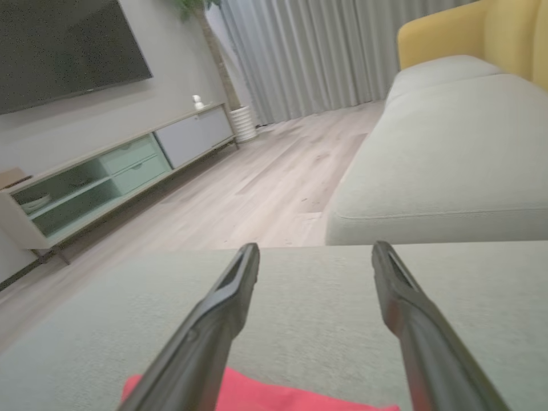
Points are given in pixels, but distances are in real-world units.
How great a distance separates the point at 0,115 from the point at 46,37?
0.594m

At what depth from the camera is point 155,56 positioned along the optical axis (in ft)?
8.999

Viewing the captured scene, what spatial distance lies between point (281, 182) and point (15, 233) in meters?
1.552

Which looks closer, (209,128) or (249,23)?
(209,128)

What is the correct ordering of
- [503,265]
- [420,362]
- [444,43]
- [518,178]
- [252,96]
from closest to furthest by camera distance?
1. [420,362]
2. [503,265]
3. [518,178]
4. [444,43]
5. [252,96]

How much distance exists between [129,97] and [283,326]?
2696 mm

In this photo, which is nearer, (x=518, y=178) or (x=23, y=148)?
(x=518, y=178)

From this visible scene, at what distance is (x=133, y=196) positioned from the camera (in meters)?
2.117

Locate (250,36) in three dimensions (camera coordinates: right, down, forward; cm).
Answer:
(-26.6, -203.8, 360.6)

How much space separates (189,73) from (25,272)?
2.218 metres

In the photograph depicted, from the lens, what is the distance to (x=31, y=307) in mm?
1404

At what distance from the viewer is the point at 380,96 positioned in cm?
321.2

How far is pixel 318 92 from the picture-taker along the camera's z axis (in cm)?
353.8

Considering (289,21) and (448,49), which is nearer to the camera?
(448,49)

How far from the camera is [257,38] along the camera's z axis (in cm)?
358.5

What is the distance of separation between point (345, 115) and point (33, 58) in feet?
8.182

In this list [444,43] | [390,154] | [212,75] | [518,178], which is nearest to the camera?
[518,178]

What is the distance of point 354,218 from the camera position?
50.9 cm

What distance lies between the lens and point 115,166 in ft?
6.672

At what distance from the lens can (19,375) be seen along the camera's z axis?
1.221 ft

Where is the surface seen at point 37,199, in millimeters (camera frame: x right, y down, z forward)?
(-1322, -29, 1726)

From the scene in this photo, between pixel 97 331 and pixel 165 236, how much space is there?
1.294 meters

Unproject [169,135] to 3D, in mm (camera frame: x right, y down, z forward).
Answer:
(-816, -550, 2401)
